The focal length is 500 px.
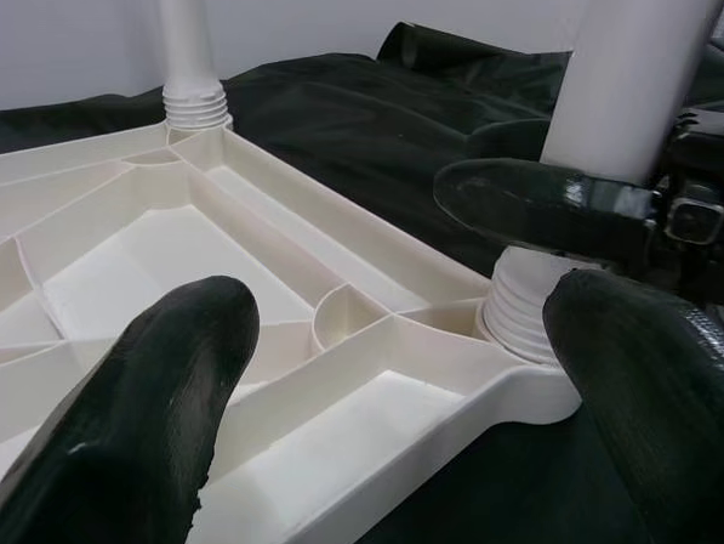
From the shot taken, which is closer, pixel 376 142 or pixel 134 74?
pixel 376 142

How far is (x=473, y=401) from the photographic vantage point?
17.2 cm

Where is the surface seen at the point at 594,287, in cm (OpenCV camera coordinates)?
(4.1, 0.3, 8.6)

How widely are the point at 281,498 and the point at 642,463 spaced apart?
0.113 meters

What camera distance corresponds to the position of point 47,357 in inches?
7.10

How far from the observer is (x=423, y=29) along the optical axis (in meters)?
0.633

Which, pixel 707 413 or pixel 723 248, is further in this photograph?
pixel 723 248

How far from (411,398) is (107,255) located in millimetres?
193

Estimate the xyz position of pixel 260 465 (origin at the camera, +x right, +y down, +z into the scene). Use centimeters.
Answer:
(-3.4, 6.5, 16.3)

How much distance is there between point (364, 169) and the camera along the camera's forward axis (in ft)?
1.222

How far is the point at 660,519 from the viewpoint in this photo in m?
0.067

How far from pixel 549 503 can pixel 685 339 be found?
132 mm

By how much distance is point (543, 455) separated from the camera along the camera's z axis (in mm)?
191

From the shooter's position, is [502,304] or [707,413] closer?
[707,413]

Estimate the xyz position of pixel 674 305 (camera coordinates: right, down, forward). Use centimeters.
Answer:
(4.7, 0.5, 7.2)

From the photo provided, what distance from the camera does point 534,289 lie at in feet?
0.617

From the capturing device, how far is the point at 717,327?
68 millimetres

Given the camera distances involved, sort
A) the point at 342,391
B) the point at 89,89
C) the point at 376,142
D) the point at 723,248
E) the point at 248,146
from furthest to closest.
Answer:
the point at 89,89
the point at 376,142
the point at 248,146
the point at 342,391
the point at 723,248

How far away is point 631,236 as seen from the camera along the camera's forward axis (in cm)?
15.0

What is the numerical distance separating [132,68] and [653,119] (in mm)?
519

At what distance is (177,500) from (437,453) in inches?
4.79

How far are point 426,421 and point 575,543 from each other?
0.062 meters

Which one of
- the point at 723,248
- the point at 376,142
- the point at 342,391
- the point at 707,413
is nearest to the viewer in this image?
the point at 707,413
